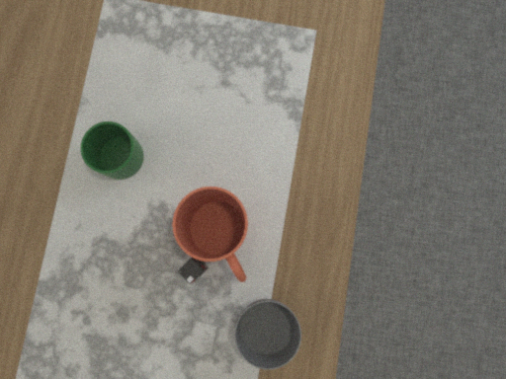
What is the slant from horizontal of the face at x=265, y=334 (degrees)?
0°

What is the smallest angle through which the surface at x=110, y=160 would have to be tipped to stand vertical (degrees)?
90°

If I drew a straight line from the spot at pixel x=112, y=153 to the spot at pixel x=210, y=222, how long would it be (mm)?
171 mm

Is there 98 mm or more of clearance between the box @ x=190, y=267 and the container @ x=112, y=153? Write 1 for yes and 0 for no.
1

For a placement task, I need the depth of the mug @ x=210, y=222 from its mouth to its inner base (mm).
110 mm

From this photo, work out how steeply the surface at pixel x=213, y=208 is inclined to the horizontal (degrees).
1°

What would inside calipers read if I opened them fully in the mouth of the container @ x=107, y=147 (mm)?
62 mm

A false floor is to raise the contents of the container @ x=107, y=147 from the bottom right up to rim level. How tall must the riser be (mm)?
62 mm

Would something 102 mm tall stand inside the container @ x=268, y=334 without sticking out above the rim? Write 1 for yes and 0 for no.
0

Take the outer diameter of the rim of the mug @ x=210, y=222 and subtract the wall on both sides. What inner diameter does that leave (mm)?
80 mm

